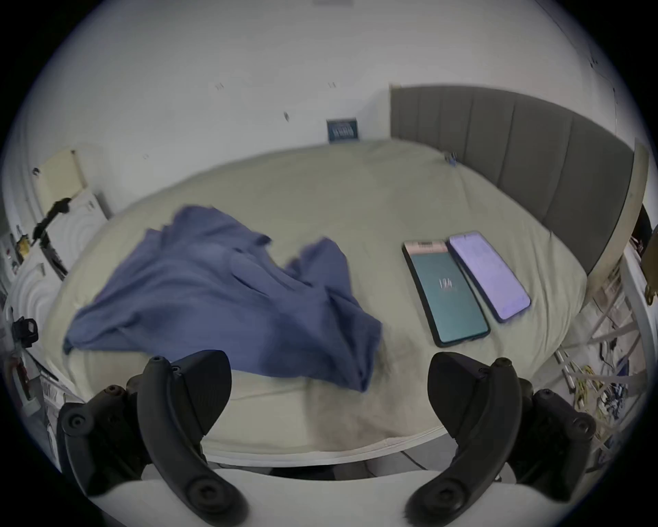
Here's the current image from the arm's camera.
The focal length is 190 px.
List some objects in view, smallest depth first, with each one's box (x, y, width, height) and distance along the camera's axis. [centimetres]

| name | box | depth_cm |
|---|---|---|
| black smartphone | [403, 241, 87, 106] | 19.2 |
| dark blue box | [327, 119, 31, 24] | 95.9 |

